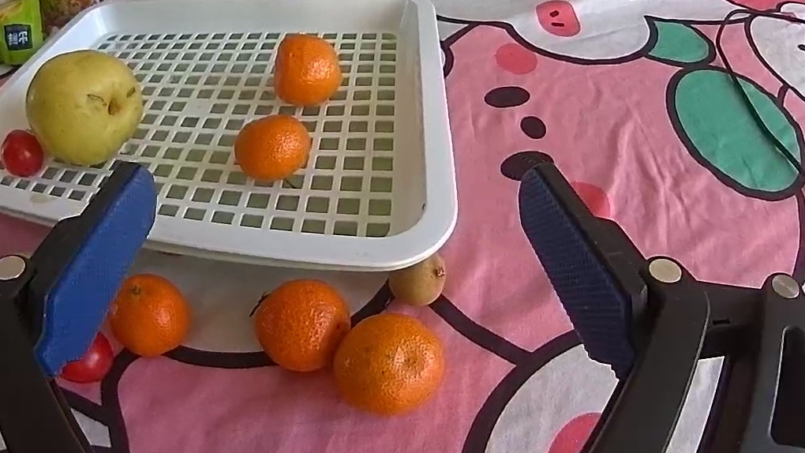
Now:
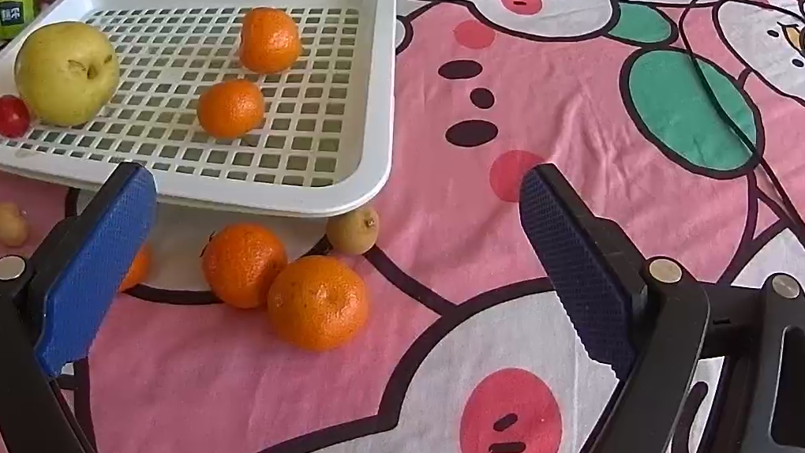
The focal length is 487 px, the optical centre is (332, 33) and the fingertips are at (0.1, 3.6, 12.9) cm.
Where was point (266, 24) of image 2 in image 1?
[306, 52]
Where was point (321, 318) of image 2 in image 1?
[399, 384]
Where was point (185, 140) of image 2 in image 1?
[220, 181]
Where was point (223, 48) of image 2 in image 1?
[253, 77]
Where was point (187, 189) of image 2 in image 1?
[234, 244]
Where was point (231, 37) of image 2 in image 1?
[261, 65]
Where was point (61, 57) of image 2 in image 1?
[79, 90]
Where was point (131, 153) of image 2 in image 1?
[160, 196]
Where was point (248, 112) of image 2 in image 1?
[294, 152]
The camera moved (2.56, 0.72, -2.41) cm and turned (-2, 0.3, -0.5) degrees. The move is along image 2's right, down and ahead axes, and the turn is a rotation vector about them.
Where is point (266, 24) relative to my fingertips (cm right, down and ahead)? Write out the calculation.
In image 1: (306, 52)
Lens distortion: small
With the camera's turn undone = (306, 52) rotated by (2, -0.3, 0.5) degrees = (303, 35)
Parallax in x = 303 - 266 = 37 px
Pixels from centre = 303 - 332 = -29 px
Depth = (focal length * move right - pixels from centre * move ahead) / parallax = (487 * 2.56 - (-29) * (-2.41)) / 37 = (1246.72 - 69.89) / 37 = 1176.83 / 37 = 31.8 cm
Right of the camera = (x - centre x) * depth / focal length = (266 - 332) * 31.8 / 487 = -4.3 cm
Down from the camera = (y - centre y) * depth / focal length = (24 - 33) * 31.8 / 487 = -0.6 cm
Offset = (right, down, depth) - fingertips = (-4.3, -0.6, 31.8) - (0.1, 3.6, 12.9) = (-4.4, -4.2, 18.9) cm
Is that point where the fingertips would close? no
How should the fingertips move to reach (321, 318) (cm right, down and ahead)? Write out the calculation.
In image 1: (399, 384)
Lens distortion: too large to triangulate
Estimated depth: about 16.5 cm
Right of the camera: about -0.4 cm
Down from the camera: about 11.0 cm
Offset = (right, down, depth) - fingertips = (-0.4, 11.0, 16.5) - (0.1, 3.6, 12.9) = (-0.5, 7.4, 3.6) cm
Is that point where the fingertips would close? no
